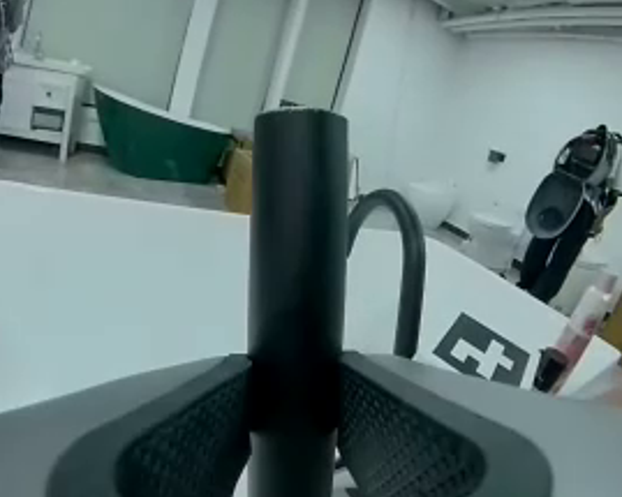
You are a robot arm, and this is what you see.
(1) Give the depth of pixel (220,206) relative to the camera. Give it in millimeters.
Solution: 2680mm
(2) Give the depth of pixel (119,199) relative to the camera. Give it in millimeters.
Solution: 740mm
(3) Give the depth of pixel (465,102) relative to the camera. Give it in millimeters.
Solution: 3986mm
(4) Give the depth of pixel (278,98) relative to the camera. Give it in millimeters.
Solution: 3480mm
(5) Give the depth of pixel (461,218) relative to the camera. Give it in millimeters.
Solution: 4164mm
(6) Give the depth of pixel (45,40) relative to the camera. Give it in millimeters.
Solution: 2324mm
